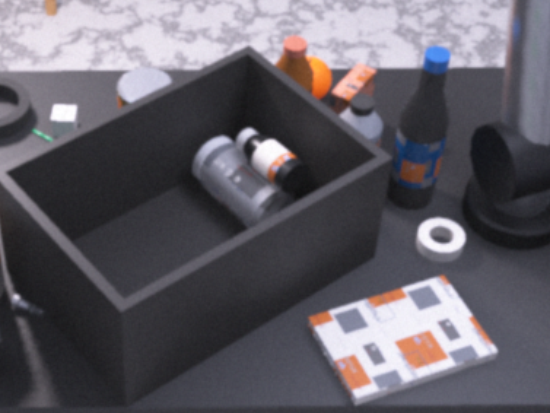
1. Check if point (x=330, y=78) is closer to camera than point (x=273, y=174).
No.
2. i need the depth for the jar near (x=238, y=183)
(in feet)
4.9 feet.
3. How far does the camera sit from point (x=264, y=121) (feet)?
5.1 feet.
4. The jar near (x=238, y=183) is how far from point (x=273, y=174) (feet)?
0.2 feet.
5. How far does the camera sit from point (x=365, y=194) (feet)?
4.6 feet.
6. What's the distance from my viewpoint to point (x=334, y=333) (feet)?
4.6 feet.
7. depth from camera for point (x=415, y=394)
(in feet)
4.5 feet.
